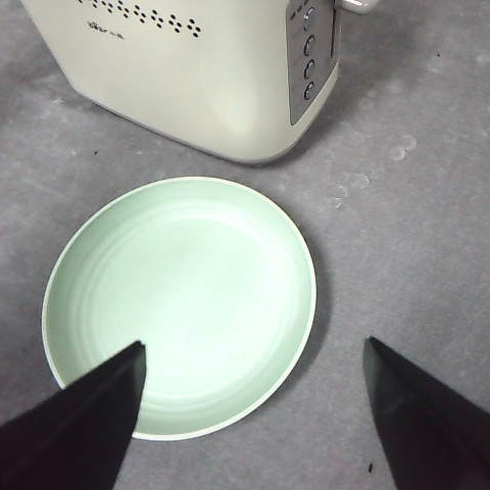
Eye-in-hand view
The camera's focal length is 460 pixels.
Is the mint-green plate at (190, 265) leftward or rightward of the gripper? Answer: Left.
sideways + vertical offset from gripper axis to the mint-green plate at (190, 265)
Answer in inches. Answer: It's 2.0 in to the left and 3.0 in down.
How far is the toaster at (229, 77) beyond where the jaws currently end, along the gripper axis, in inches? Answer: 8.7 in ahead.
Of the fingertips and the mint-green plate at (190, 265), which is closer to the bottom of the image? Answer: The fingertips are closer to the bottom edge than the mint-green plate at (190, 265).
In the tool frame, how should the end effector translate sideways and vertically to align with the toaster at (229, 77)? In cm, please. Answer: The sideways and vertical offset from the gripper's axis to the toaster at (229, 77) is 1.7 cm to the left and 6.5 cm up.
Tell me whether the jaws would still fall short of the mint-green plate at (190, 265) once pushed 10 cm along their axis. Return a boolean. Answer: True
